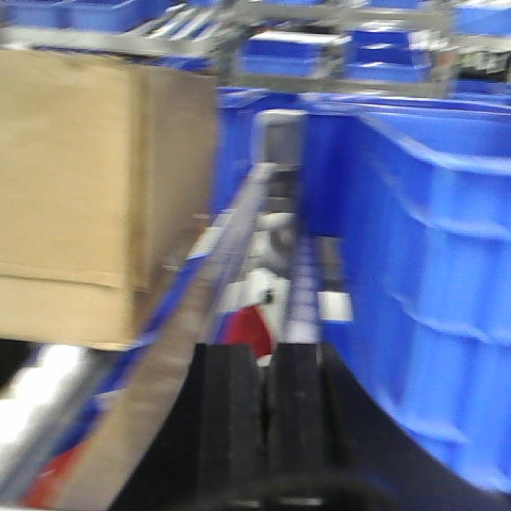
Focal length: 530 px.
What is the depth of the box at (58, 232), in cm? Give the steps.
Actual size ≈ 18.6 cm
Edge pixels: (51, 342), (70, 55)
Apparent size = sqrt((70 - 51)^2 + (342 - 55)^2) = 288 px
Distance = focal length * actual size / apparent size = 530 * 18.6 / 288 = 34.2 cm
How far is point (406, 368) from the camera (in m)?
0.271
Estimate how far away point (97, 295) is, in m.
0.350
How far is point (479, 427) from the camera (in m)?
0.268
